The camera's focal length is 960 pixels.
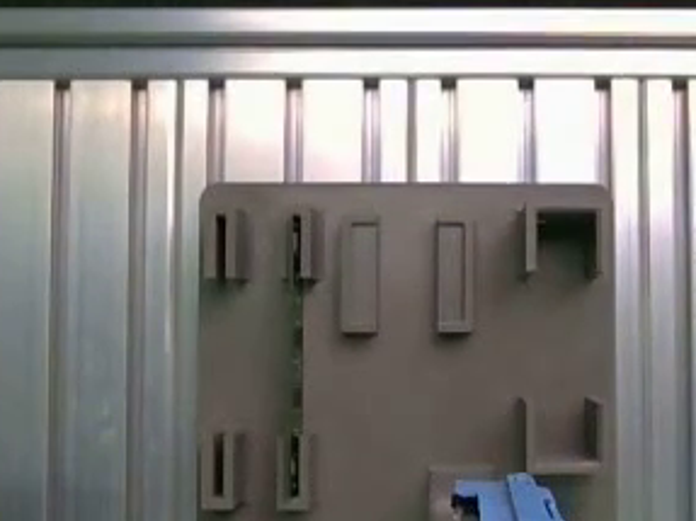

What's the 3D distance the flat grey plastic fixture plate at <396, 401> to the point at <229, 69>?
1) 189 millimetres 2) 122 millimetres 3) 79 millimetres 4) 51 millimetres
1)

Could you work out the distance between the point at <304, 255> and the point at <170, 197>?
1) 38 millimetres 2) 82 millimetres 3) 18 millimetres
2)

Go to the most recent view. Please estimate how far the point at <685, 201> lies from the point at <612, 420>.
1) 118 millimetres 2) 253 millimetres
1)

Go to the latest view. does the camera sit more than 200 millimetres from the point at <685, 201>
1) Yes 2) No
1)

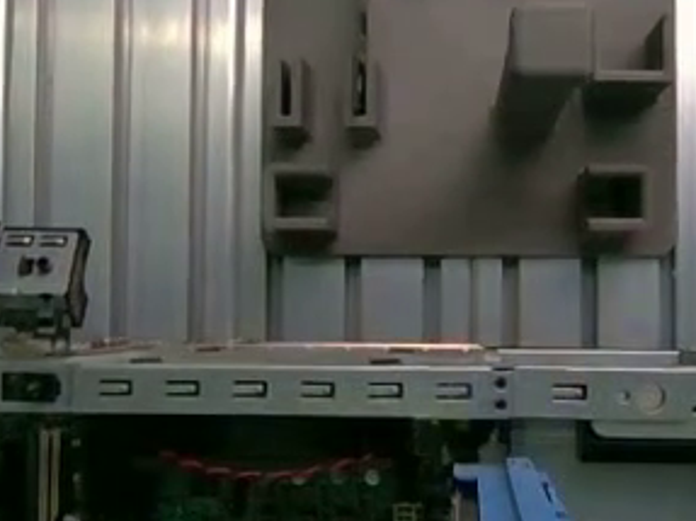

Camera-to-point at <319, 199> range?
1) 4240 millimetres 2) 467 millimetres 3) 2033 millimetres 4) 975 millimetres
2)

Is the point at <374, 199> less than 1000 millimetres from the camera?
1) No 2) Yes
2)

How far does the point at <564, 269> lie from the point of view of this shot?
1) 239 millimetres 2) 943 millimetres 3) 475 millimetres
3)

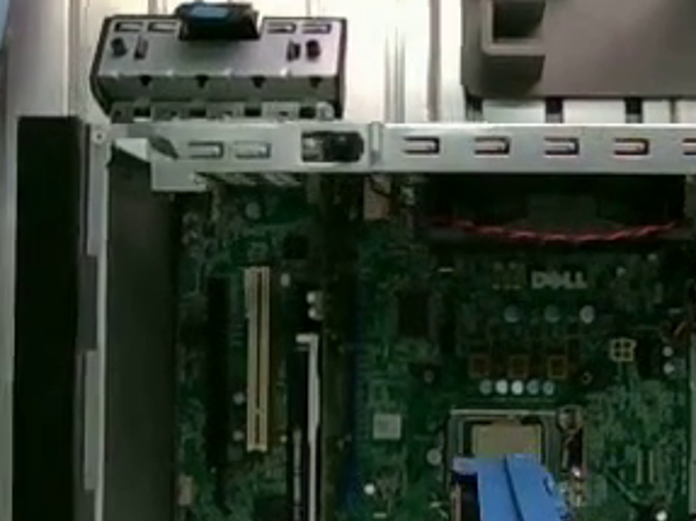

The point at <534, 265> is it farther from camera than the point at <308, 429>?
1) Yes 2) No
1)

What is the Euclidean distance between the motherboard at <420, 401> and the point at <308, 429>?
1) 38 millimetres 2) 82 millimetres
2)

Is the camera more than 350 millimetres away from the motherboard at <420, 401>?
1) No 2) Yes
2)

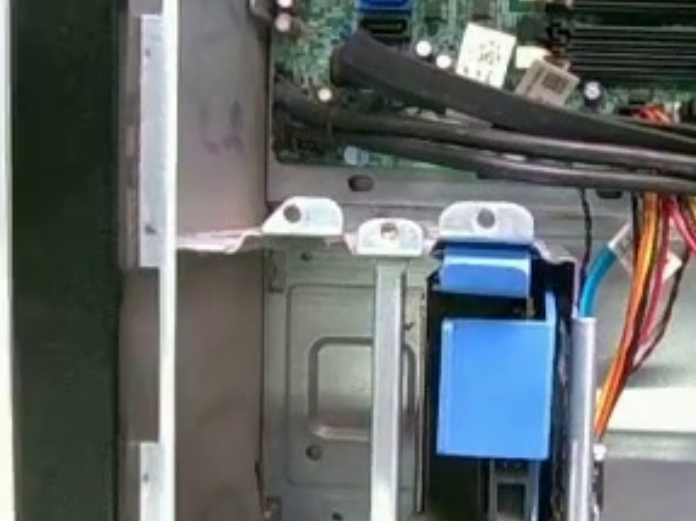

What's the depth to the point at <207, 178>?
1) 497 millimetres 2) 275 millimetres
2)

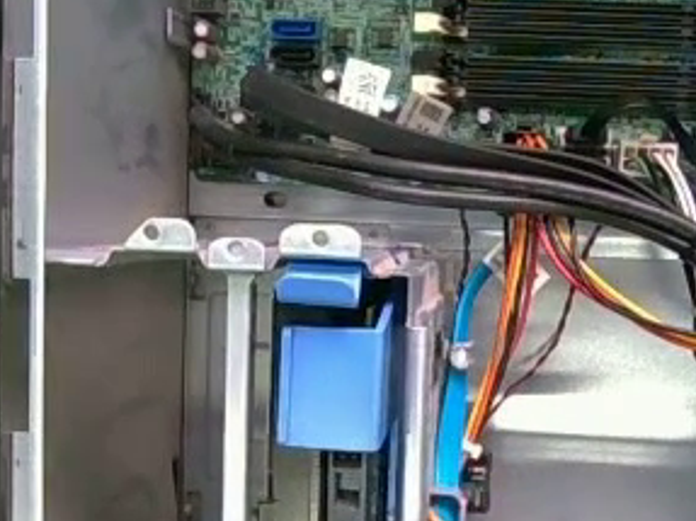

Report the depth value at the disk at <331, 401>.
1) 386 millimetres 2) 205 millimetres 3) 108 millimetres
2)

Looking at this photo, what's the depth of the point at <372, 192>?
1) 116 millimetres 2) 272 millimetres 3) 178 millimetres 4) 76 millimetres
2)

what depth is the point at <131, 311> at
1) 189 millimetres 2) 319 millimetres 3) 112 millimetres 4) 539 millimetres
2)

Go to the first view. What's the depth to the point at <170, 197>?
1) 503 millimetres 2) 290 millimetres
1)

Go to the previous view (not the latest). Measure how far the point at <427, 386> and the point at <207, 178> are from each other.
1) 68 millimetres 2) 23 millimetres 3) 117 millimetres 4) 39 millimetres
3)

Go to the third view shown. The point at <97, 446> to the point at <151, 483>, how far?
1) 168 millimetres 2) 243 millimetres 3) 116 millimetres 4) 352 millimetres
3)

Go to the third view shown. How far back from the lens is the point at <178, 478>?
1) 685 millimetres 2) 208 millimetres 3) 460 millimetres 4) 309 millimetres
3)

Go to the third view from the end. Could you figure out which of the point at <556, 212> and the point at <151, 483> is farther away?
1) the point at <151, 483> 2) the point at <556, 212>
1)

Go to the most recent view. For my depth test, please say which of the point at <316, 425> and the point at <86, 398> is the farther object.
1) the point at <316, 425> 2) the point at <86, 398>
2)

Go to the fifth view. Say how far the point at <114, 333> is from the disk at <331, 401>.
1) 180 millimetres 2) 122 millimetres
2)

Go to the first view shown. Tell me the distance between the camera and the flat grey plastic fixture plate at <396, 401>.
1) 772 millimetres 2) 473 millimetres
2)

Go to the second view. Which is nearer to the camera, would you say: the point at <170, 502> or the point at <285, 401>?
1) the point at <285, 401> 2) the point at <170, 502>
1)

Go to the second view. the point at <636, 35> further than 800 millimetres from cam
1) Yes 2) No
2)

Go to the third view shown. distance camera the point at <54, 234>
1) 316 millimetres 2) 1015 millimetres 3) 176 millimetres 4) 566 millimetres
1)

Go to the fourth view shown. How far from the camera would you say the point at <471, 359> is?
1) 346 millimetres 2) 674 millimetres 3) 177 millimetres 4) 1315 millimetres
3)

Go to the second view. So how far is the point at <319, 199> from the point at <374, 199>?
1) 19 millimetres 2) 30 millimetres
2)

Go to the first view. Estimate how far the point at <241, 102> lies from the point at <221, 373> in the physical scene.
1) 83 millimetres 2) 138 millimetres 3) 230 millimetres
2)

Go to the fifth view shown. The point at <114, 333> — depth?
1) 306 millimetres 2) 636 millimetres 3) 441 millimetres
1)

